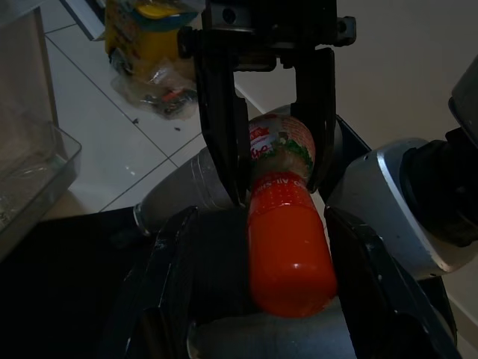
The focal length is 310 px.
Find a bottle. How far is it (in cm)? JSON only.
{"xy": [293, 280], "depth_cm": 8.5}
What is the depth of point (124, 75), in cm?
96.5
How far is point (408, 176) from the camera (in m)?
0.253
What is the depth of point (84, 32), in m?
1.011
